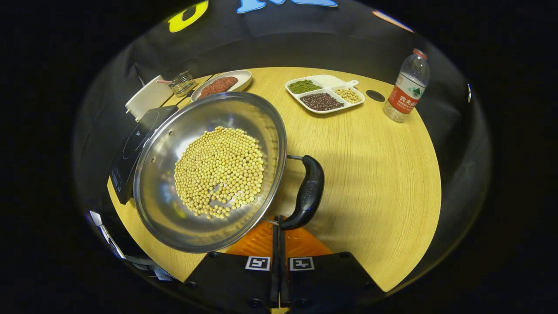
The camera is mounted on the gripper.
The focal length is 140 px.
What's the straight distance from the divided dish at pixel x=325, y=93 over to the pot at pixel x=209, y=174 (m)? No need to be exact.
0.29 m
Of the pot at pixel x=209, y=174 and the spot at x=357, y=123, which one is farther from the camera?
The spot at x=357, y=123
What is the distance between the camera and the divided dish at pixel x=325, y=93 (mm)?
266 mm
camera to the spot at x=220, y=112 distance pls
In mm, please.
219 mm
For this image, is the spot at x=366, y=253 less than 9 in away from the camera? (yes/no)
Yes
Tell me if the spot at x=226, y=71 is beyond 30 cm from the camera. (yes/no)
Yes
